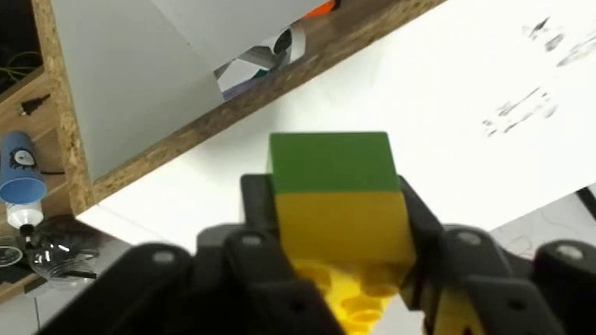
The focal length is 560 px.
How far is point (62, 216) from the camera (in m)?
1.422
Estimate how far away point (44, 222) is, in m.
1.416
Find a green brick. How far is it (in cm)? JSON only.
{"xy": [321, 162], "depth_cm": 16.0}
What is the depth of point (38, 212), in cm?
121.8
